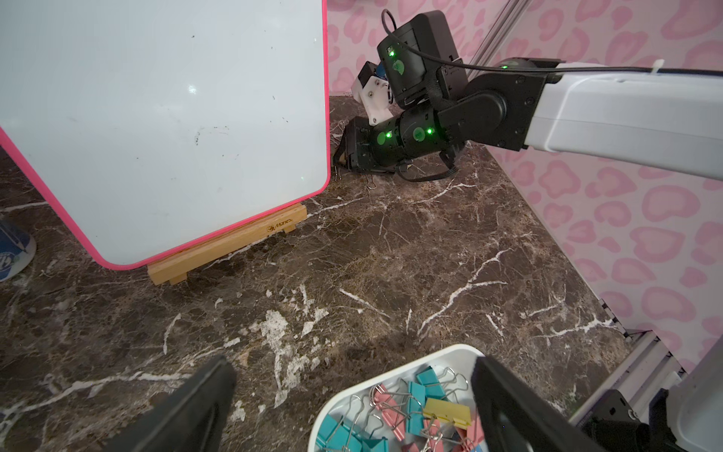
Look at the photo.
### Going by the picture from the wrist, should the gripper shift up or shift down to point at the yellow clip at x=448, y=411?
Down.

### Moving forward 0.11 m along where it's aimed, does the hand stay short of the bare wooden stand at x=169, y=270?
Yes.

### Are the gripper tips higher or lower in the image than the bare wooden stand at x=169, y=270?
Lower.

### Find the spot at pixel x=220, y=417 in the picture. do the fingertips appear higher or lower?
Higher.

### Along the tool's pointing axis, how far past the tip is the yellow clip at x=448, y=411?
0.113 m.

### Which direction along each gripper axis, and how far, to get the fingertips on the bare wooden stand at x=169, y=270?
Left by 0.198 m; down by 0.076 m; forward by 0.161 m.

